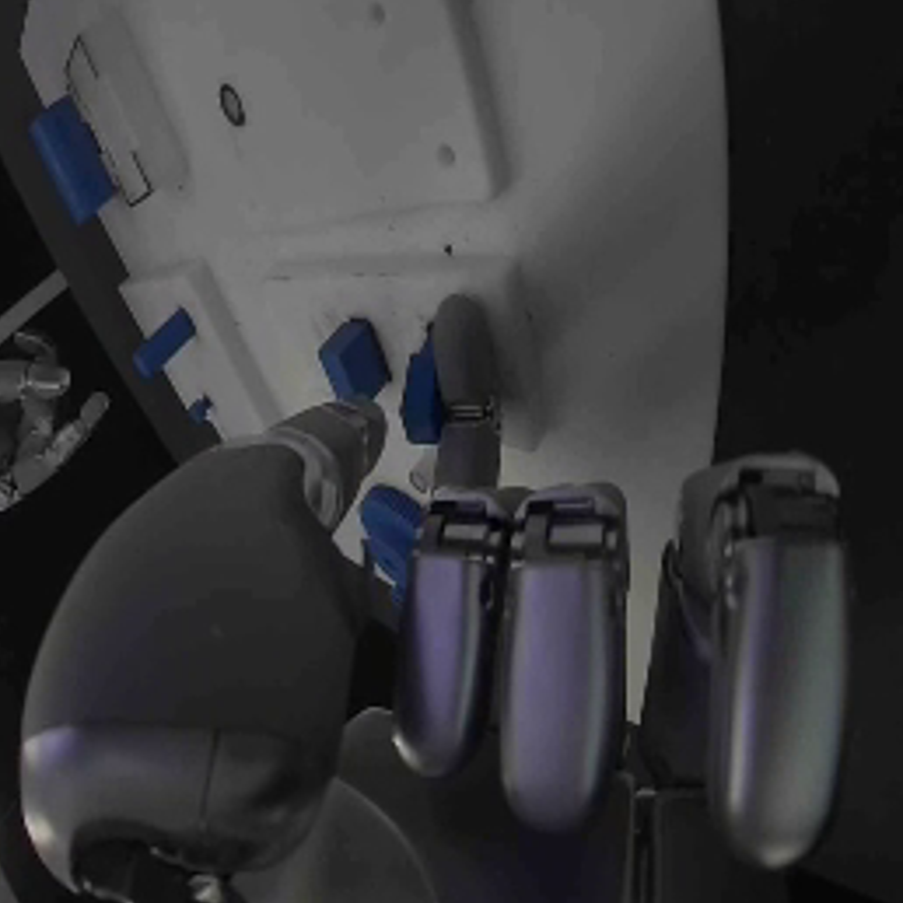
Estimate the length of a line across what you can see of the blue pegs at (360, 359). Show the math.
Actual size ≈ 2.1 cm
Edge pixels: (325, 375), (383, 350)
Apparent size = √((383 − 325)² + (375 − 350)²) = 63 px
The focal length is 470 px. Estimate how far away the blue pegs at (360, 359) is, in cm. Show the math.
Depth = focal length × actual size ÷ apparent size = 470 × 2.1 ÷ 63 = 15.7 cm
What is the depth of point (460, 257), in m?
0.13
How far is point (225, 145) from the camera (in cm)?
15.4
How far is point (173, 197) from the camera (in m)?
0.22
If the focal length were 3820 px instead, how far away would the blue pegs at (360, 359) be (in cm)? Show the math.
Depth = focal length × actual size ÷ apparent size = 3820 × 2.1 ÷ 63 = 127.3 cm
